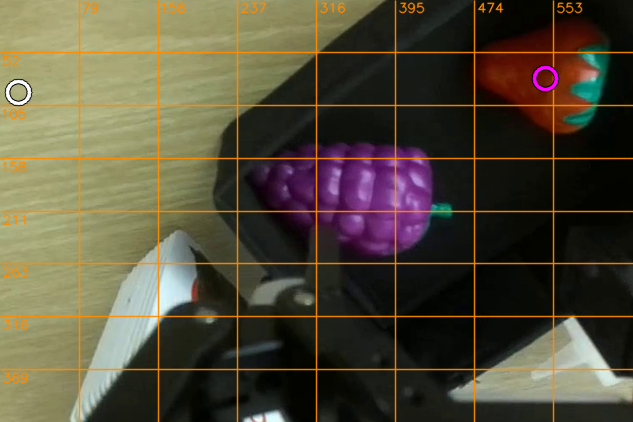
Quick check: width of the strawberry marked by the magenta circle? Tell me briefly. About 42mm across.
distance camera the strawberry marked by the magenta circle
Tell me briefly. Close to 236mm.
